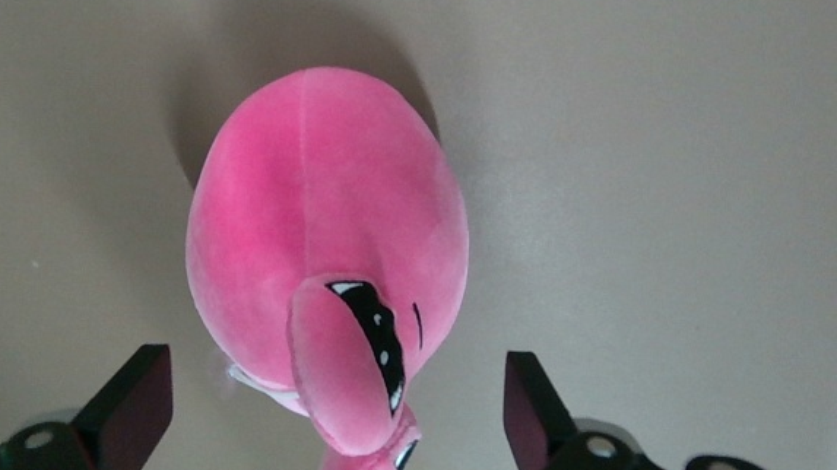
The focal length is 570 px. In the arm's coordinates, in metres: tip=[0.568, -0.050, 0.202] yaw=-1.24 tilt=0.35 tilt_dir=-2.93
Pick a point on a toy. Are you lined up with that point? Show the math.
Toy: pixel (326, 225)
Where the gripper would land: (345, 326)
Gap right in the image ≈ -0.010 m
Gap up in the image ≈ 0.014 m
Image right, in the arm's axes = (cos(yaw), sin(yaw)) = (cos(-1.24), sin(-1.24)) = (0.325, -0.946)
Image up, in the arm's axes = (-sin(yaw), cos(yaw)) = (0.946, 0.325)
Move = gap right × image right + gap up × image up = -0.010 × (0.325, -0.946) + 0.014 × (0.946, 0.325) = (0.010, 0.014) m
New position = tip + move = (0.568, -0.050) + (0.010, 0.014) = (0.578, -0.036) m
Length of the move = √(0.010² + 0.014²) = 0.017 m
Lined up (within 0.02 m)? 0.017 < 0.02, so yes
